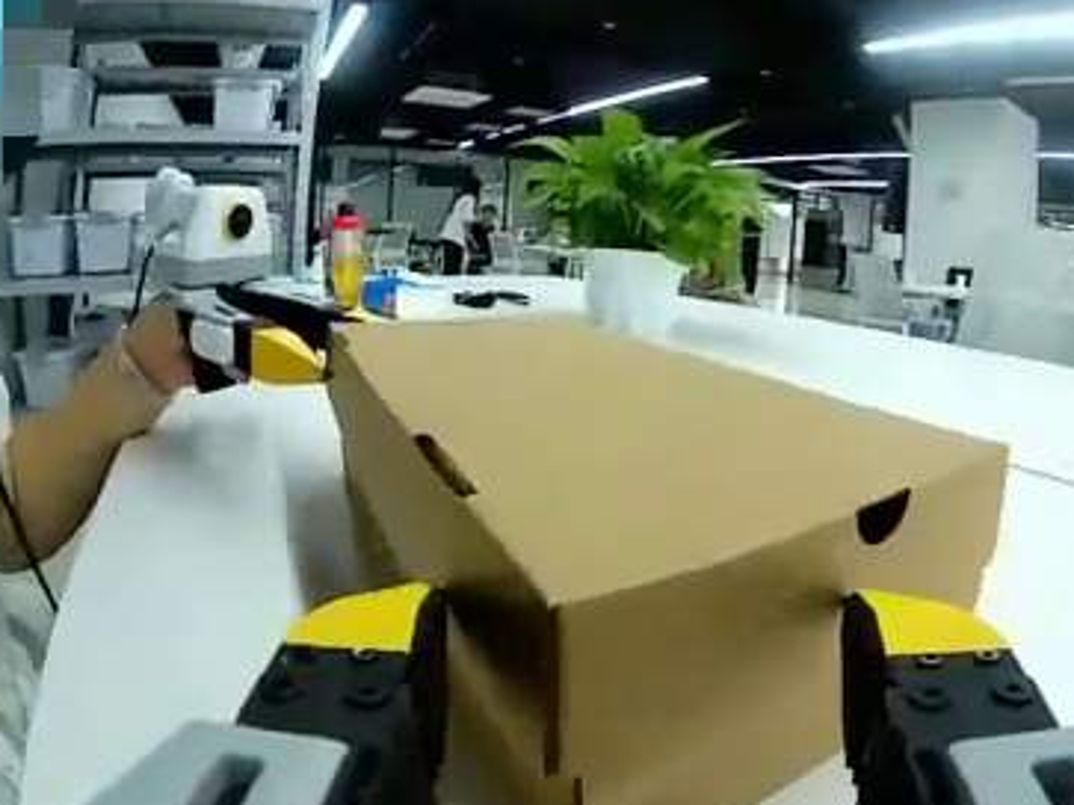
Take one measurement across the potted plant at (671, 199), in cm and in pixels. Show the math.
Actual size ~ 26.8 cm
Edges: (580, 245), (739, 166)
Size in the image = sqrt((739 - 580)**2 + (245 - 166)**2) = 178 px
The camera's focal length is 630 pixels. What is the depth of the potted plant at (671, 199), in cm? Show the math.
Distance from the camera = focal length * actual size / size in the image = 630 * 26.8 / 178 = 94.9 cm
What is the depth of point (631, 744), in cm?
9.3
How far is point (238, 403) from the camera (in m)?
0.455
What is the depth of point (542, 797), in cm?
10.4
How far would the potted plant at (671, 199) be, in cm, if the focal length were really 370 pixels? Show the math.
Distance from the camera = focal length * actual size / size in the image = 370 * 26.8 / 178 = 55.7 cm
